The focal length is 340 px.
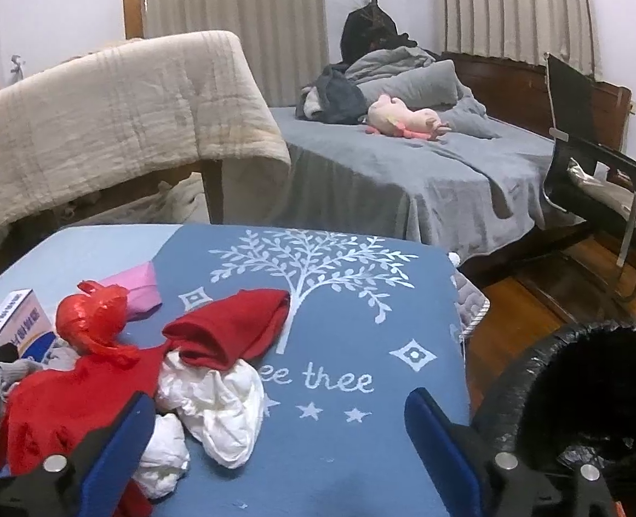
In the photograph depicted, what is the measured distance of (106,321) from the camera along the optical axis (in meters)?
0.194

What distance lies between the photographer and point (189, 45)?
1.685 ft

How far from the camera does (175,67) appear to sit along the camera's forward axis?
0.521 meters

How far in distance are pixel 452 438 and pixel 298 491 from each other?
0.109 m

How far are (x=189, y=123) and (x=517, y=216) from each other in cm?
105.7

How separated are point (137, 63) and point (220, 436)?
629mm

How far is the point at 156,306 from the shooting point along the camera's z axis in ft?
0.896

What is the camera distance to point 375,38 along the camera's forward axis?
8.254ft

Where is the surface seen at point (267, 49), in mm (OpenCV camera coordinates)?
(-355, -1710, 2332)

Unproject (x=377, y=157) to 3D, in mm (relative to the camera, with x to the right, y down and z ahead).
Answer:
(165, -275, 880)

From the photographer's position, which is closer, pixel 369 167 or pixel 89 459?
pixel 89 459

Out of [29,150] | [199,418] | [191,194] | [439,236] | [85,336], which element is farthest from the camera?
[191,194]

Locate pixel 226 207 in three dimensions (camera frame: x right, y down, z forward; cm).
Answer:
(-19.6, -11.4, 71.2)

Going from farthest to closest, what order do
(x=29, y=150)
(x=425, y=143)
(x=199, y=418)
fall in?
(x=425, y=143)
(x=29, y=150)
(x=199, y=418)

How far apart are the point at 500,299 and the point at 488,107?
2.089m

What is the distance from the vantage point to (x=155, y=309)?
10.63 inches

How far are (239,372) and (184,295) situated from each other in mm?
153

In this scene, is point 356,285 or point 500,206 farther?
point 500,206

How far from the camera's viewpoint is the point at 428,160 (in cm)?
87.5

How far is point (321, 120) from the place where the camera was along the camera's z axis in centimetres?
155.9

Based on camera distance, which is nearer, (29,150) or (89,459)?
(89,459)

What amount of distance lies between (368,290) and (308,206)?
0.924m

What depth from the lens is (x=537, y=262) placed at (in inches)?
52.49
